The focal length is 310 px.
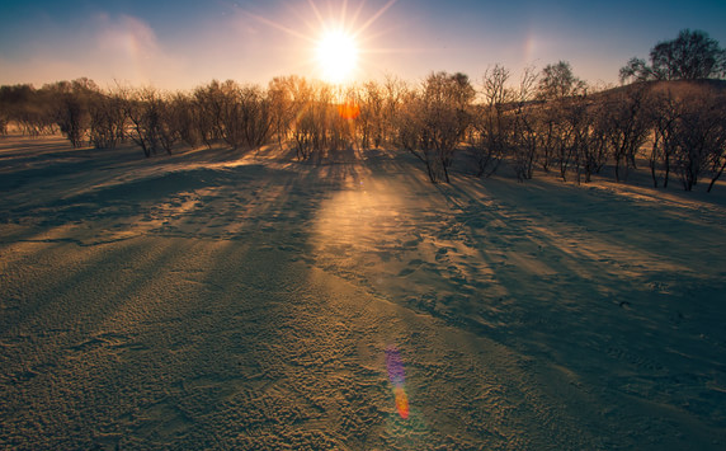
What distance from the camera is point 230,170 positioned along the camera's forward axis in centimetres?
1120

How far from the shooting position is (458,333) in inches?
109

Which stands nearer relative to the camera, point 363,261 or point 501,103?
point 363,261

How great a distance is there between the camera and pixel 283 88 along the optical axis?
950 inches

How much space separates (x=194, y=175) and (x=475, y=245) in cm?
876

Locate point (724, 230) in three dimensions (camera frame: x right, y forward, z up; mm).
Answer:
(6106, 5245, -83)

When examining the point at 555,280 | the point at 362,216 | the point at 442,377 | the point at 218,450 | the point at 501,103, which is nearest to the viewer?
the point at 218,450

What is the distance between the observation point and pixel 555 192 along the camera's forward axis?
367 inches

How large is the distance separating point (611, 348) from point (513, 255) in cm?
210

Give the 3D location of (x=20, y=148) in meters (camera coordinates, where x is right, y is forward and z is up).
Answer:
(-24.93, 21.87, 5.65)

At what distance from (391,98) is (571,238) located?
22.4m

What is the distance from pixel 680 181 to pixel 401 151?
12.4 metres

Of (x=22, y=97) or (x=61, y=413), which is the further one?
(x=22, y=97)

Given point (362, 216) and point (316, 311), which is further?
point (362, 216)

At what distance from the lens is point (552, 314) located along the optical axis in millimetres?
3066

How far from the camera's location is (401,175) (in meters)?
12.9

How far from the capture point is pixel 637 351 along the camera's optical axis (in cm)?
253

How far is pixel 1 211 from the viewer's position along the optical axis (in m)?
6.08

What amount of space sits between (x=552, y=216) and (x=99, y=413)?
7688 millimetres

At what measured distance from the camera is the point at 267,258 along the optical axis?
4.35m

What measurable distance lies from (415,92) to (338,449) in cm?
2429

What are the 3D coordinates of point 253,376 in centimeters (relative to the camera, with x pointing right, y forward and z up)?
(-80, 221, -109)

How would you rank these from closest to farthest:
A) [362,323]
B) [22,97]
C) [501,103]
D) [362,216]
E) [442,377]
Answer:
1. [442,377]
2. [362,323]
3. [362,216]
4. [501,103]
5. [22,97]
